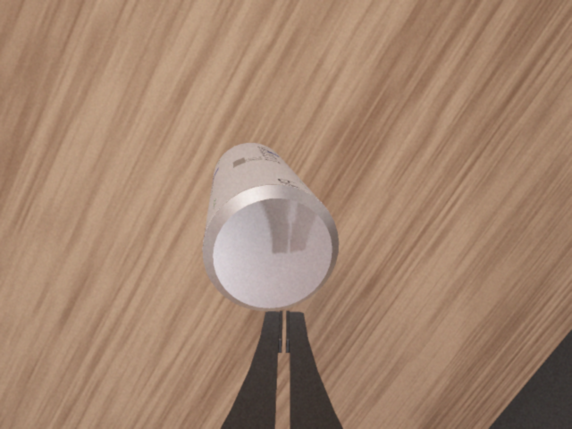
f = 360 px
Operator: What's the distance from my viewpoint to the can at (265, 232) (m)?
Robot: 0.132m.
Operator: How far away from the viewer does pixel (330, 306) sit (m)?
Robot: 0.305m.
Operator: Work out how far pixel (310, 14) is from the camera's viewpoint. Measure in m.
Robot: 0.234m.
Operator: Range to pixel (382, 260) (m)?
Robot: 0.300m.
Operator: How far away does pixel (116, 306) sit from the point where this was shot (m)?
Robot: 0.275m.
